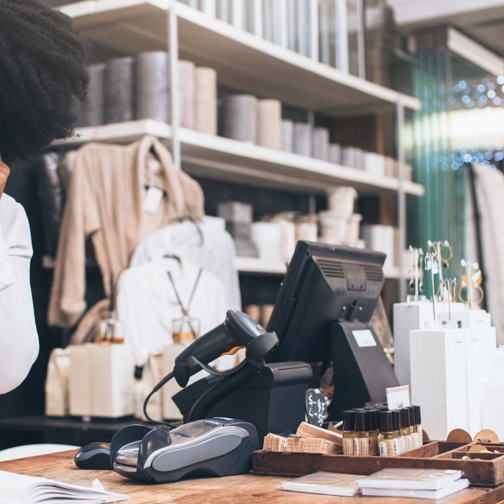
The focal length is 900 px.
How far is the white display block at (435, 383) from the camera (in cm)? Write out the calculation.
Endpoints: (437, 329), (440, 440)
True size ≈ 21.5 cm
Size in the image = √((440 - 437)² + (440 - 329)²) = 111 px
Distance = focal length × true size / size in the image = 900 × 21.5 / 111 = 174.3 cm
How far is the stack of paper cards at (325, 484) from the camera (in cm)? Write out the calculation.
Endpoints: (281, 484), (360, 491)
True size ≈ 11.7 cm
Size in the image = √((360 - 281)² + (491 - 484)²) = 79 px
Distance = focal length × true size / size in the image = 900 × 11.7 / 79 = 133.3 cm
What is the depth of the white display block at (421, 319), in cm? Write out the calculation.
Endpoints: (461, 303), (399, 383)
True size ≈ 22.1 cm
Size in the image = √((461 - 399)² + (383 - 303)²) = 101 px
Distance = focal length × true size / size in the image = 900 × 22.1 / 101 = 196.9 cm
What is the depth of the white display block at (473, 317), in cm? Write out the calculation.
Endpoints: (450, 312), (492, 325)
True size ≈ 9.3 cm
Size in the image = √((492 - 450)² + (325 - 312)²) = 44 px
Distance = focal length × true size / size in the image = 900 × 9.3 / 44 = 190.2 cm
